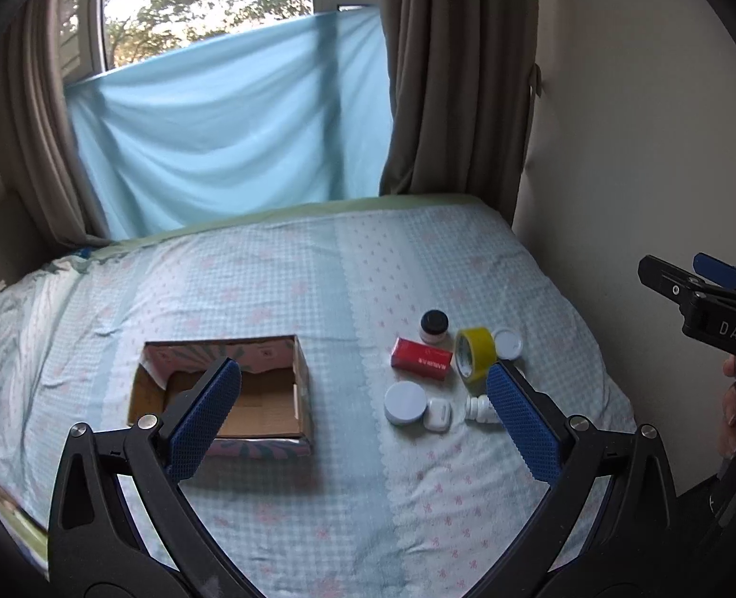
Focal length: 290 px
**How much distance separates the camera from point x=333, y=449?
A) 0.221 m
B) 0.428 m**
B)

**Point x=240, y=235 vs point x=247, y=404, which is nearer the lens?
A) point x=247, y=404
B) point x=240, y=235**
A)

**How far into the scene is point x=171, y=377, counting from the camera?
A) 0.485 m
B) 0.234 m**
A)

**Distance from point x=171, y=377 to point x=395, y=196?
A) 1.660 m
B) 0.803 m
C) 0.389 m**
B)

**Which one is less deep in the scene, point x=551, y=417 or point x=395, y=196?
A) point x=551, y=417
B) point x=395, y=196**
A)

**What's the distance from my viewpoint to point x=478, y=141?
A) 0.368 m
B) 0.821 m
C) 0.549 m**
B)

